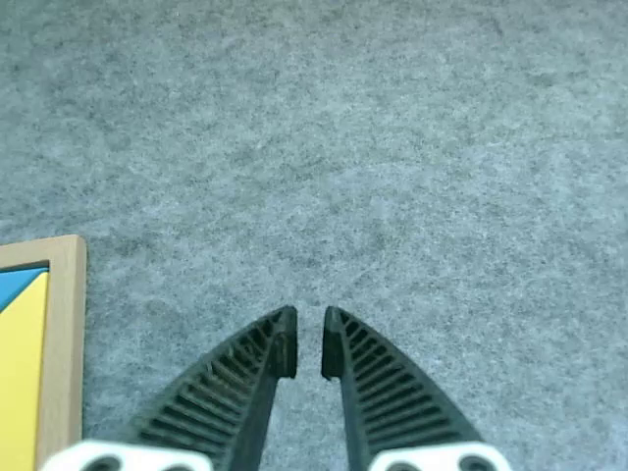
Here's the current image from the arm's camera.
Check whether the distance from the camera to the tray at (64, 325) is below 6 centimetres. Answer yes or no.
No.
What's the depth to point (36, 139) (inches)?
Approx. 7.9 inches.
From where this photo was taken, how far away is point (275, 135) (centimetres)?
Approx. 20.6 centimetres.
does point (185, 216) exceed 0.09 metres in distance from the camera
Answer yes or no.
Yes.
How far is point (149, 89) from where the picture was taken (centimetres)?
Approx. 21.5 centimetres.
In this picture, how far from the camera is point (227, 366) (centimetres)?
Approx. 10.0 centimetres.
